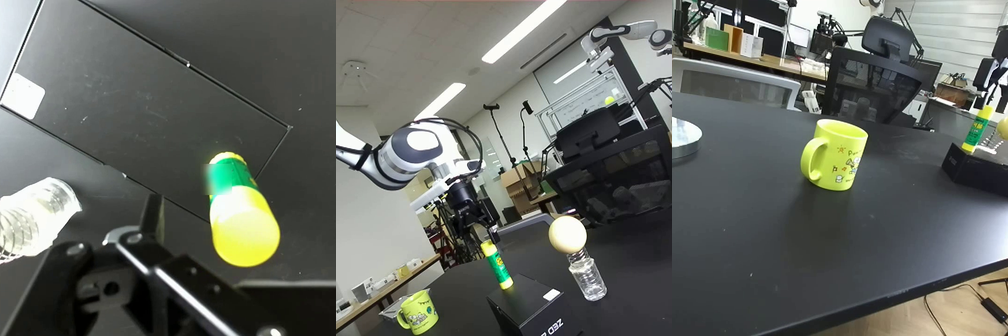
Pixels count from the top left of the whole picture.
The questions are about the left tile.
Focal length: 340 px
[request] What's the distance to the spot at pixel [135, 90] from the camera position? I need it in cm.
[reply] Approx. 25.2 centimetres
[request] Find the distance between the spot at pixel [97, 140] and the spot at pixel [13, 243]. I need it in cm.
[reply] Approx. 10.3 centimetres
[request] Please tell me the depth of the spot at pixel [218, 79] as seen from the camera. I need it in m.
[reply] Approx. 0.318 metres
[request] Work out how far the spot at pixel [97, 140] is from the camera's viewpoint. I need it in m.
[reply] Approx. 0.265 metres
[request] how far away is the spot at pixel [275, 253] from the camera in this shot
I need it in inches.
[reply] Approx. 14.2 inches
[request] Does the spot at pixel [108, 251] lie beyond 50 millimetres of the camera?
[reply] Yes
